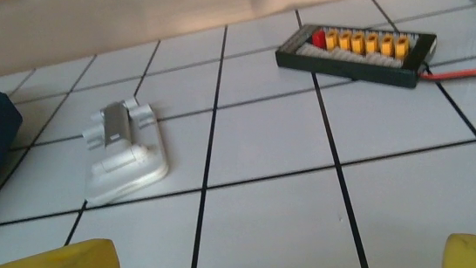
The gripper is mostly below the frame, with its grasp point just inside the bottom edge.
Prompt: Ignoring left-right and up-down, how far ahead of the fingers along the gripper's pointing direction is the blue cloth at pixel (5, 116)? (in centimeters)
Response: 22.4

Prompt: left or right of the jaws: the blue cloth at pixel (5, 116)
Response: left

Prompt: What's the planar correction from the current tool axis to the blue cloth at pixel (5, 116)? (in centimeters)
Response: left 25.2; down 6.1

